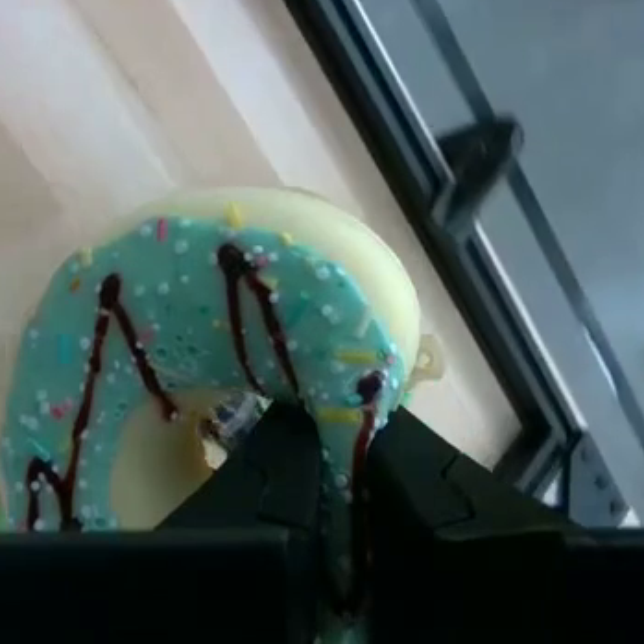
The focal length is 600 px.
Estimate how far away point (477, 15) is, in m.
1.59
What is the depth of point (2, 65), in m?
0.22
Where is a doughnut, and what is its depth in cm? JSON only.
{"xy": [242, 294], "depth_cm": 8.4}
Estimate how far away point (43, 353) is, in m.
0.09
